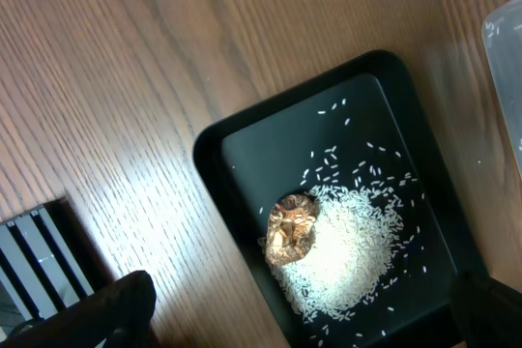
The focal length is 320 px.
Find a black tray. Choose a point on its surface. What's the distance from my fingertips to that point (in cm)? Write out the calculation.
Where the fingertips would meet: pixel (299, 285), depth: about 9.5 cm
Black tray: pixel (272, 145), depth: about 28.6 cm
Forward = object depth - fingertip depth = 28.6 - 9.5 = 19.1 cm
Right of the fingertips: about -2.7 cm
Down from the fingertips: about -6.0 cm
Total distance = sqrt(forward^2 + right^2 + down^2) = sqrt(19.1^2 + (-2.7)^2 + (-6.0)^2) = 20.2 cm
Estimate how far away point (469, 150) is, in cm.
31.1
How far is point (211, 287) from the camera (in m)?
0.297
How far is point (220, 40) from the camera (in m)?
0.274
